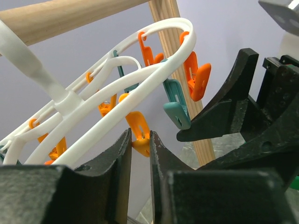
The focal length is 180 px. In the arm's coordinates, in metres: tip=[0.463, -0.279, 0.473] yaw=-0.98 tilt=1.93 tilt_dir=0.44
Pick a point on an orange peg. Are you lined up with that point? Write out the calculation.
Orange peg: at (139, 133)
Spot straight below the gripper: (141, 135)
Gap right in the picture ≈ -0.004 m
Gap up in the picture ≈ 0.010 m
Picture right, in the arm's axes = (cos(yaw), sin(yaw)) = (cos(-0.98), sin(-0.98)) = (0.557, -0.830)
Picture up, in the arm's axes = (-sin(yaw), cos(yaw)) = (0.830, 0.557)
Move = gap right × picture right + gap up × picture up = -0.004 × (0.557, -0.830) + 0.010 × (0.830, 0.557) = (0.006, 0.009) m
Goal = tip + move = (0.463, -0.279) + (0.006, 0.009) = (0.469, -0.270) m
Distance to move = √(0.006² + 0.009²) = 0.011 m
Lined up (within 0.02 m)? 0.011 < 0.02, so yes
